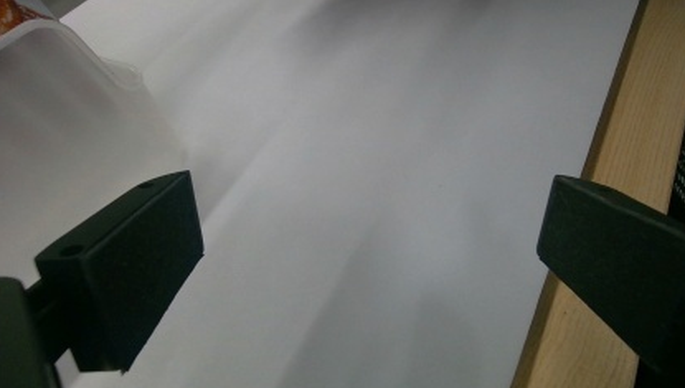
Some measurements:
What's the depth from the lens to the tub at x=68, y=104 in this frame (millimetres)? 141 mm
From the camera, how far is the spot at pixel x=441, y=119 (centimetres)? 18.2 cm
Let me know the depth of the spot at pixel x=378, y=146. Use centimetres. 18.1 cm
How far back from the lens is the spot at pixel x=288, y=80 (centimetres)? 22.9 cm
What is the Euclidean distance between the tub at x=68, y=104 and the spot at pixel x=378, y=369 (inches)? 6.1 in
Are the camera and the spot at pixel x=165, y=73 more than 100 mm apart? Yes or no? yes
